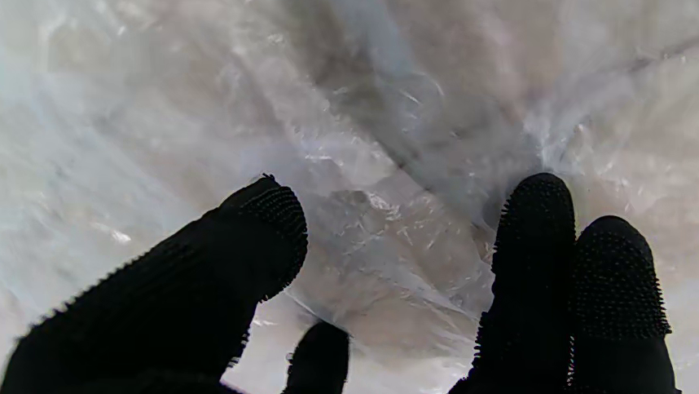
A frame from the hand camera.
Tell which is farther away: point x=196, y=121 or point x=101, y=267.
point x=101, y=267
Give the depth of point x=667, y=224 relative to the camera. [cm] Digits only.
11
What's the range from the camera to point x=437, y=382 (cm)? Digits only.
20
Guess how far point x=612, y=83 is from the lens. [cm] Digits only.
9
What is the depth value of point x=186, y=63 (cm)? Digits only.
11
Work out how far point x=522, y=152 is from the camera's viewpoint. [cm] Digits only.
11
In the actual world, point x=186, y=63 is how far from point x=101, y=267 (cm)? Digits only.
10
